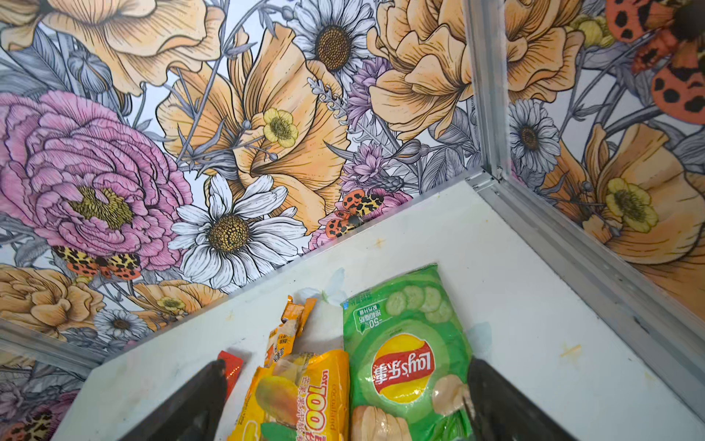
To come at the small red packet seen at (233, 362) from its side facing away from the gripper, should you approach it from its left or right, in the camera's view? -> Left
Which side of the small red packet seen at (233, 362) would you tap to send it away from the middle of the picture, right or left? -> Right
